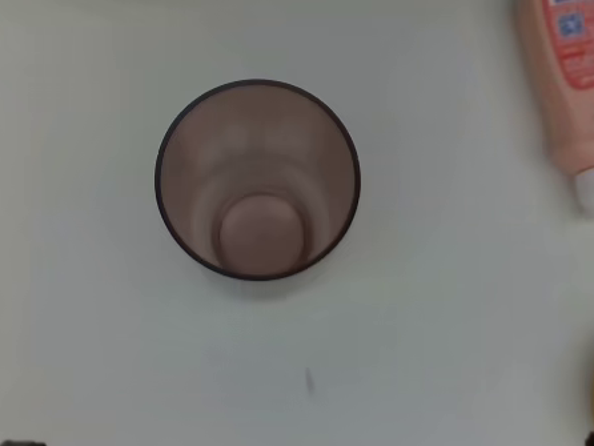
What's the straight distance from the surface at (342, 281) over to the surface at (5, 321)? -> Roughly 0.147 metres
Measure how far the surface at (63, 269) and the surface at (63, 125) are from each other. -> Roughly 0.066 metres
The surface at (508, 45) to the surface at (187, 340), how far? -> Roughly 0.199 metres
Find the distance between the surface at (187, 340) and the camera. -> Roughly 0.348 metres
At what distance from the camera does the surface at (63, 125) appear? -> Roughly 0.369 metres
Depth of the surface at (141, 352) from the viewer? -> Roughly 0.347 metres
What's the camera depth reading for the surface at (63, 269)? -> Roughly 0.354 metres
